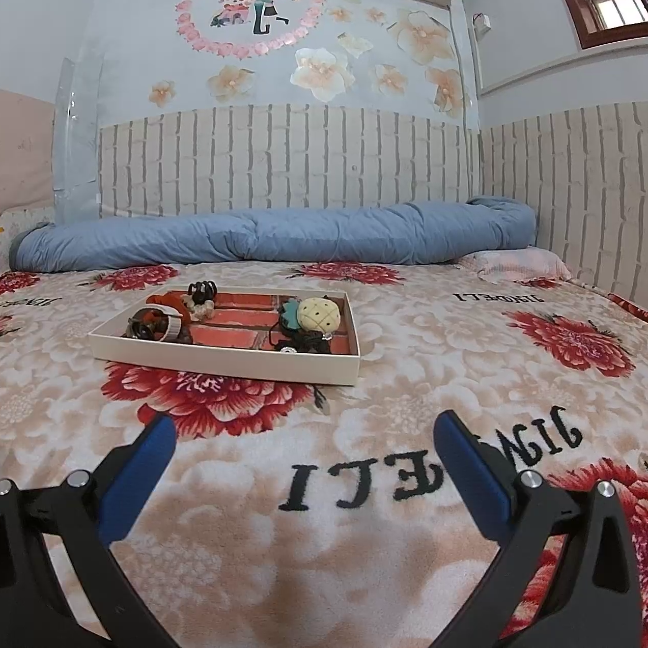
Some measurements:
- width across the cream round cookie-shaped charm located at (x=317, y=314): 55 mm
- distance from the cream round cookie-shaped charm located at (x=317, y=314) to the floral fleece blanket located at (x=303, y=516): 263 mm
